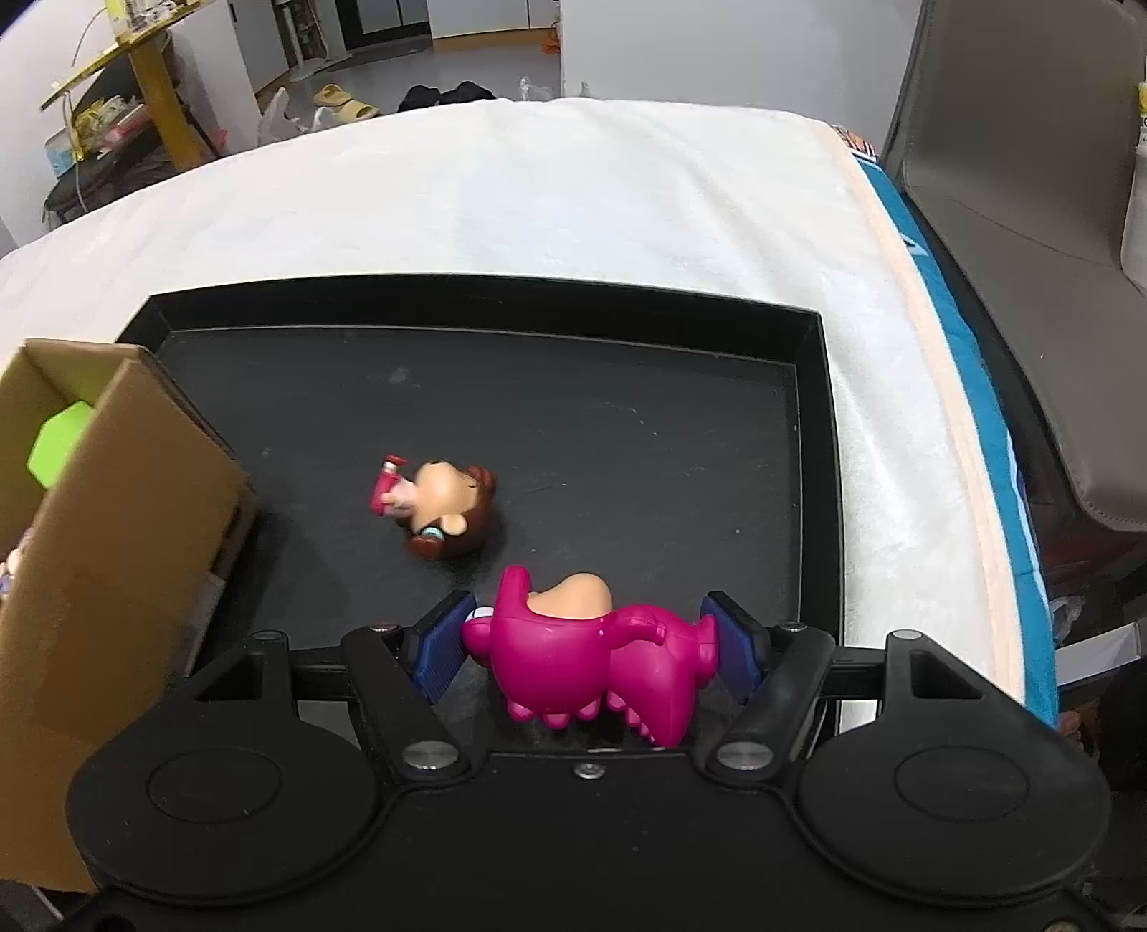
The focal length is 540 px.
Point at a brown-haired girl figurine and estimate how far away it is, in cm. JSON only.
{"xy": [444, 509], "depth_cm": 17.3}
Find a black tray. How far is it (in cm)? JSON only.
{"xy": [654, 435], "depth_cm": 21.9}
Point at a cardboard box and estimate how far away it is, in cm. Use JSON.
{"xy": [141, 525], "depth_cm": 12.8}
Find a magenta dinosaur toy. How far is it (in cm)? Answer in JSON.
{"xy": [639, 658], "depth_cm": 11.2}
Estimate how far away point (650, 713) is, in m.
0.109
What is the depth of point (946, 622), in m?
0.165
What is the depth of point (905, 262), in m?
0.279
